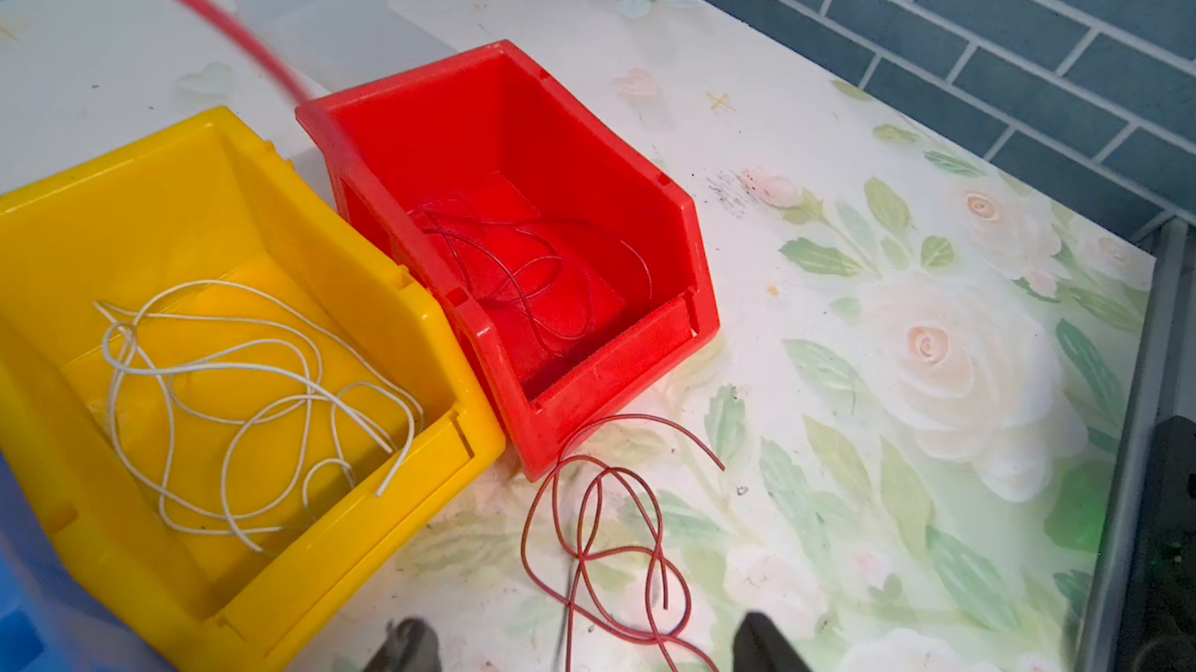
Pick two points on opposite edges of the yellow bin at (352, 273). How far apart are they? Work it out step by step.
Actual size ≈ 18.1 cm
Opposite edges: (11, 192), (381, 565)
Size in pixels = √((381 − 11)² + (565 − 192)²) = 525 px
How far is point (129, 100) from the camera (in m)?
0.35
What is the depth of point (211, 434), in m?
0.24
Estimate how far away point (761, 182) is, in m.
0.39
